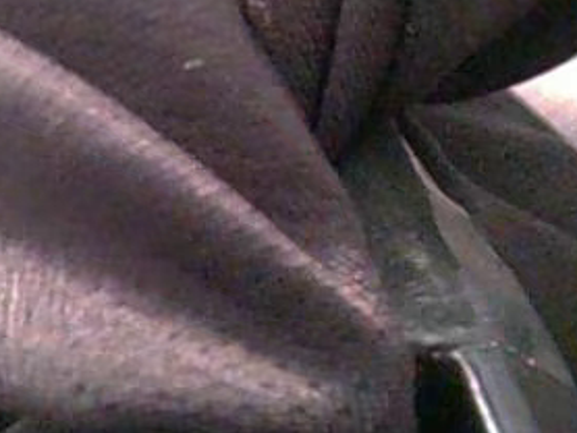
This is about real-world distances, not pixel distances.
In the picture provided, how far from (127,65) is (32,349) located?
0.065 feet

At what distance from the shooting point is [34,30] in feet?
0.176

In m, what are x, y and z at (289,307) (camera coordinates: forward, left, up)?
(0.055, 0.000, -0.006)

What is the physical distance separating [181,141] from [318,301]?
14mm

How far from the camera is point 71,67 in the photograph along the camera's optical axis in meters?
0.054

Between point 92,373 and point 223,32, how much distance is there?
0.024 meters

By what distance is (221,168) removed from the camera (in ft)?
0.187

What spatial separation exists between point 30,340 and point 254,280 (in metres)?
0.015

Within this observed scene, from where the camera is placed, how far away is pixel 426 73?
7.0cm

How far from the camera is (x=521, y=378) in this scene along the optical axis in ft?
0.197

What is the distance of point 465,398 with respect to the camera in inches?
2.32

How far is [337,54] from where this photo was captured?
6.3 cm

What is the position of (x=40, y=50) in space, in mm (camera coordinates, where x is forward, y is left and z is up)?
(54, 16, 11)

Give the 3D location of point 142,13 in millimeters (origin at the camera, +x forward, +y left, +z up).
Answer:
(55, 10, 14)

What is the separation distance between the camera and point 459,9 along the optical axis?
0.066 meters

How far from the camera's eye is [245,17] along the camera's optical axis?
61mm
